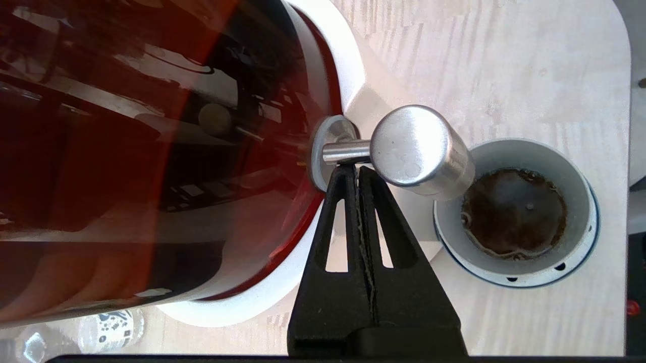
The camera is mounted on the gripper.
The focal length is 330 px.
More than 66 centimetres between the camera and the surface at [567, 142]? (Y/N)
N

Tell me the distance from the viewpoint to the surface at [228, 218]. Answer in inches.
4.8 inches

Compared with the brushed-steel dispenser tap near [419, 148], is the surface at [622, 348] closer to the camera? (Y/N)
N

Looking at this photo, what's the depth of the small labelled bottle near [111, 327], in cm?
55.1 centimetres

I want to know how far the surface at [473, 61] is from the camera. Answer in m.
0.347 metres

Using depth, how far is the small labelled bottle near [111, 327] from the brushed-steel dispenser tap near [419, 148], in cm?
65.3 centimetres

